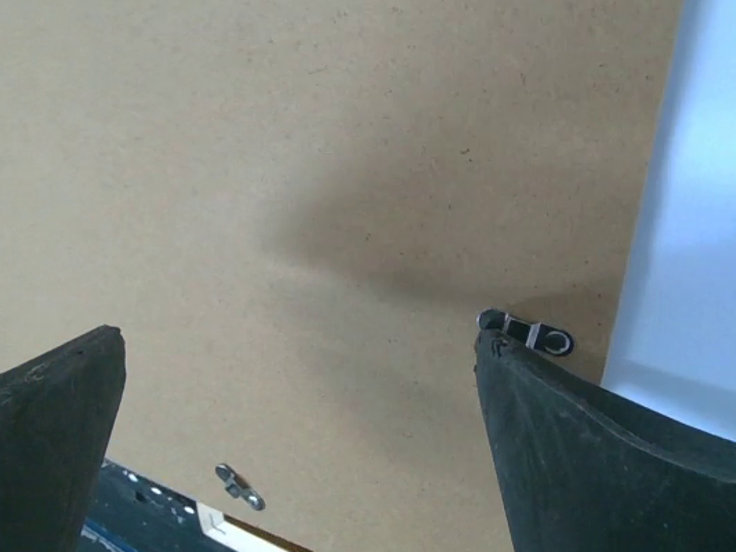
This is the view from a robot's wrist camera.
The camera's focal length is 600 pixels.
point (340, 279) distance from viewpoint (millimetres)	190
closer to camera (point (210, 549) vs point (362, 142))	point (362, 142)
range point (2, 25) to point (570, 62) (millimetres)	195
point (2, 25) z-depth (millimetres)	204
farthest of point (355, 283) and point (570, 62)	point (355, 283)
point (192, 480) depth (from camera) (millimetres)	250
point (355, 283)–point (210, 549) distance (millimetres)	180
